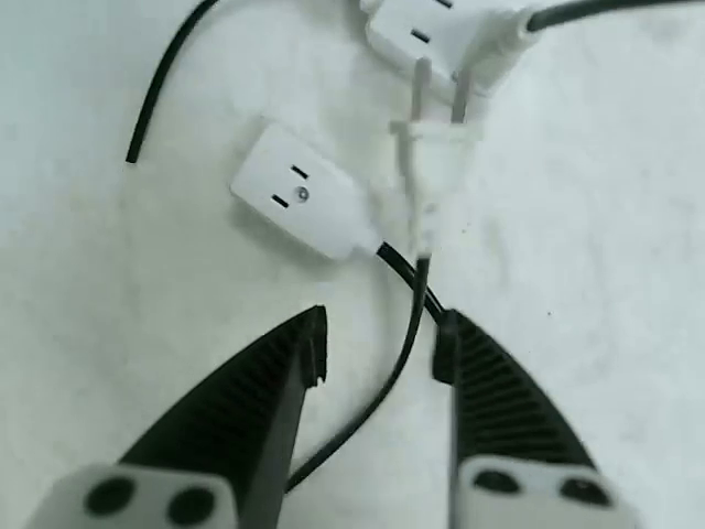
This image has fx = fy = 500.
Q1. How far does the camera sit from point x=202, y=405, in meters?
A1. Around 0.095 meters.

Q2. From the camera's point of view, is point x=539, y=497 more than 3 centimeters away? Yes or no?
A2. Yes.

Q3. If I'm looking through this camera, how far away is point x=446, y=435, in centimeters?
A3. Somewhere near 19.2 centimeters.

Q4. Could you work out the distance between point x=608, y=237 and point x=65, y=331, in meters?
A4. approx 0.223 meters

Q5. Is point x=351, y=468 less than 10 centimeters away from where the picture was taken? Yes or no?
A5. No.

